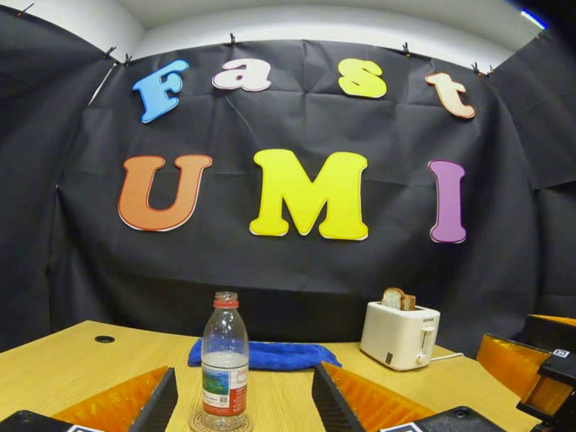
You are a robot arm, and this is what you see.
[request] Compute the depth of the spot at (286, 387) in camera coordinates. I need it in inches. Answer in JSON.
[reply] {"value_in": 15.5}
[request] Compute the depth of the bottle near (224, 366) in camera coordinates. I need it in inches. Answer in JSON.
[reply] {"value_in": 10.1}
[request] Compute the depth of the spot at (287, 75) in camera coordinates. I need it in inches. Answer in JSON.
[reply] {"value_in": 35.7}
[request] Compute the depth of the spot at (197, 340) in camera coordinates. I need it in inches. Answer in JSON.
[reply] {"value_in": 24.3}
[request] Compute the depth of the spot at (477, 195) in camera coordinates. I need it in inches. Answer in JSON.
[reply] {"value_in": 31.7}
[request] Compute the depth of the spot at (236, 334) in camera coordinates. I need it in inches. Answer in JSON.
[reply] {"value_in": 10.9}
